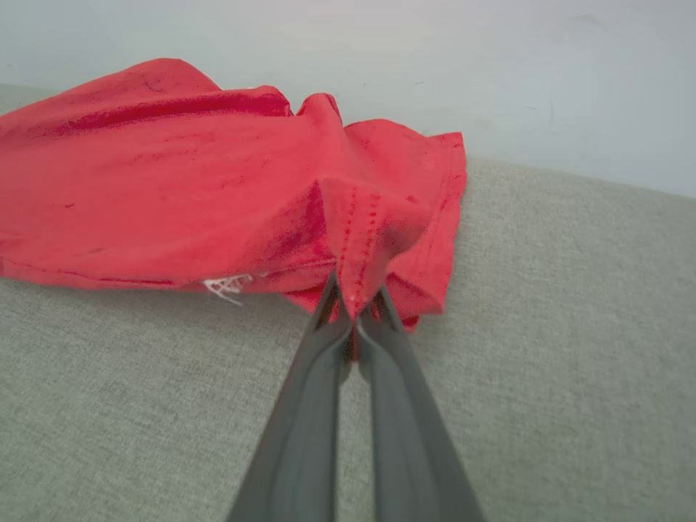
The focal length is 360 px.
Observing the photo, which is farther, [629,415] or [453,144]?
[453,144]

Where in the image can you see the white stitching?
(228,286)

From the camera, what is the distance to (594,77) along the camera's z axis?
1.255 feet

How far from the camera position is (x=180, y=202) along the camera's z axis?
23.5cm

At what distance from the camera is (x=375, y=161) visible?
28.7cm

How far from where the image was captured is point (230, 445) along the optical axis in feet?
0.461

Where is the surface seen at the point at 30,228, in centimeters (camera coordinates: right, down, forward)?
(-19.2, -2.0, 21.0)

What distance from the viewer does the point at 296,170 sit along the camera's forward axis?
0.262 m

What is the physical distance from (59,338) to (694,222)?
413 millimetres

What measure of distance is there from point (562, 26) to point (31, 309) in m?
0.505

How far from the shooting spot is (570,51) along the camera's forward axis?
37.0 centimetres

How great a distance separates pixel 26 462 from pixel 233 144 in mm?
239

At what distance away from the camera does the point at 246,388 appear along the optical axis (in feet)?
0.510

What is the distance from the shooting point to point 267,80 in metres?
0.494

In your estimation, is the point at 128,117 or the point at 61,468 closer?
the point at 61,468

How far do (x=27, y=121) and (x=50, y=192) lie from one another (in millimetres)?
108

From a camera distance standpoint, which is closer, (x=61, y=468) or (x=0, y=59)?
(x=61, y=468)

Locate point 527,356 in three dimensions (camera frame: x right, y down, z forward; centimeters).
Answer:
(8.6, 4.6, 17.0)
